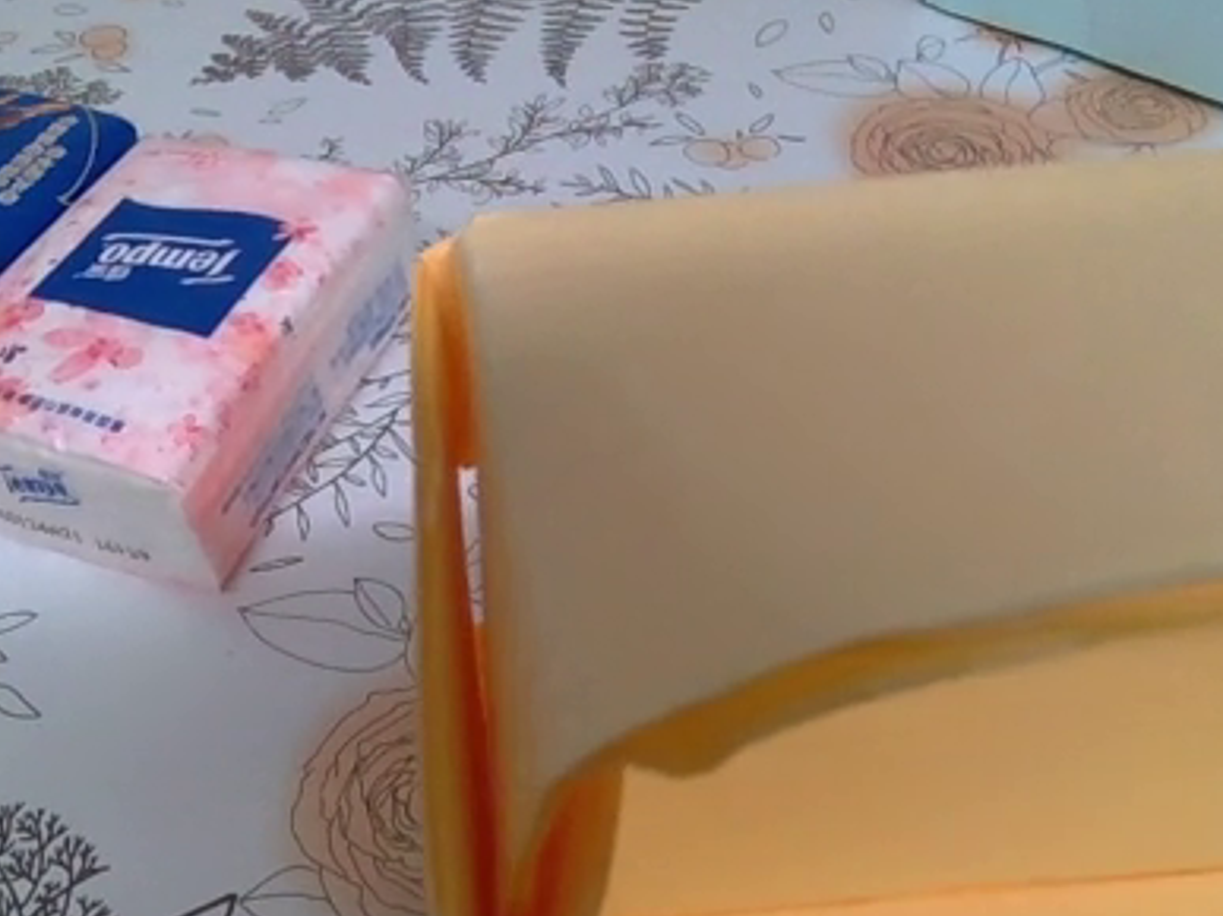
With the yellow-orange paper box blank as the fixed target, is the pink tissue pack moved down or up in the image?
down

Is the pink tissue pack thinner than 0.1 m in width?
yep

Given the yellow-orange paper box blank, is the pink tissue pack left or right of it in the image?
left

Which way does the pink tissue pack need to move relative to the camera to reach the yellow-orange paper box blank, farther or closer?
closer

